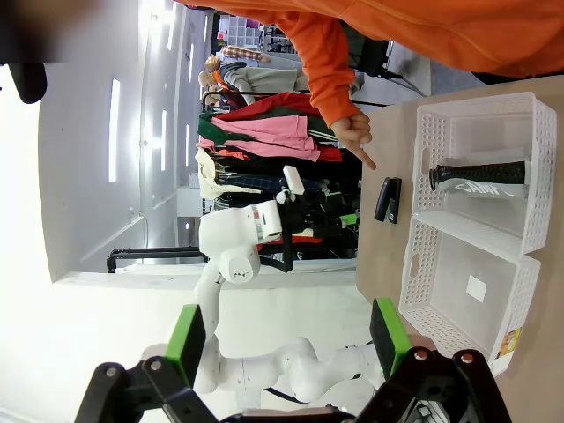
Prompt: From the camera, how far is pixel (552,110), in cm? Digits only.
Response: 29.8

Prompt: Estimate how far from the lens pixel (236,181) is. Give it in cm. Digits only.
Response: 193.2

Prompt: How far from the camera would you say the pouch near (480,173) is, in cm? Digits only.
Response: 38.9

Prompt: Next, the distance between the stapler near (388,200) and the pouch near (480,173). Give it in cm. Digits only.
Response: 39.1

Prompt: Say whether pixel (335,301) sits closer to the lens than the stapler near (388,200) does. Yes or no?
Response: no

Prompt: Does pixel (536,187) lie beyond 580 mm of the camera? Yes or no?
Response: no

